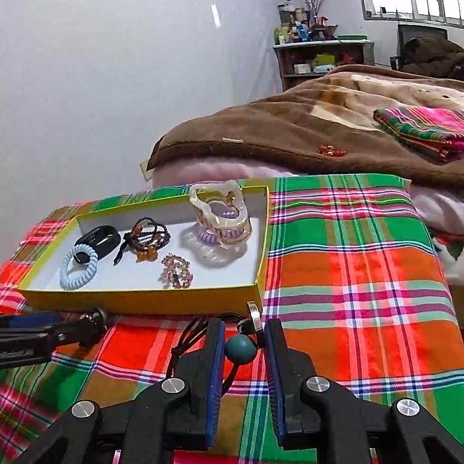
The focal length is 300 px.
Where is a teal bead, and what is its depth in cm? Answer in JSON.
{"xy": [239, 348], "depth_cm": 11.2}
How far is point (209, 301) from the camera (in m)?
0.221
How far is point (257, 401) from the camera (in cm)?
17.1
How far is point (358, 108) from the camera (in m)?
0.701
